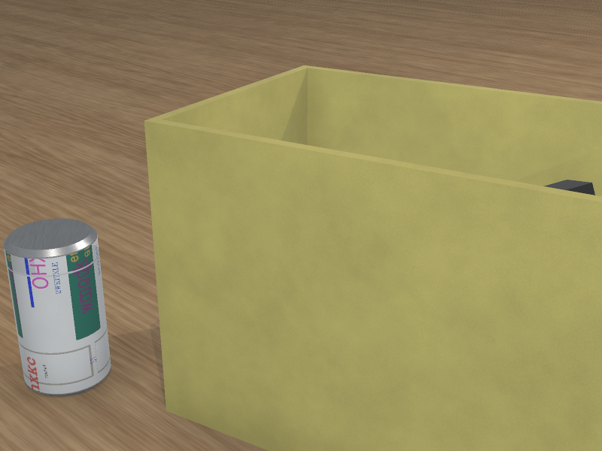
Of the can seen at <59, 305> and pixel <278, 205>, the shallower in depth is pixel <278, 205>.
Pixel <564, 424> has a depth from the camera of 42.6 cm.
Pixel <222, 21> lies at roughly 231.3 cm from the camera.
Seen from the camera, pixel <62, 49> lies at a depth of 190.2 cm.
